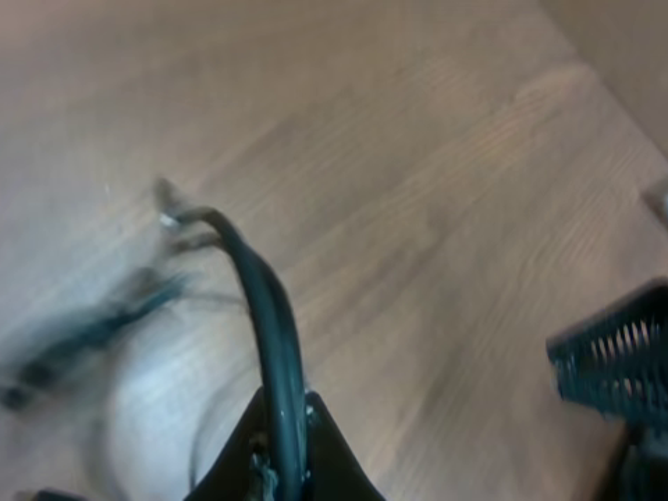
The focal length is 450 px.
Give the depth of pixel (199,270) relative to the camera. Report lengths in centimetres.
35.8 cm

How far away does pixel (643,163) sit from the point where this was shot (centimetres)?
77.4 cm

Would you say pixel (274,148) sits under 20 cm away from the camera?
No

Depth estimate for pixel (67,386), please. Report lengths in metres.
0.286 m

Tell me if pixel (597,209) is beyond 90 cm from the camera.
No

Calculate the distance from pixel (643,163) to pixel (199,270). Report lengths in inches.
29.7 in

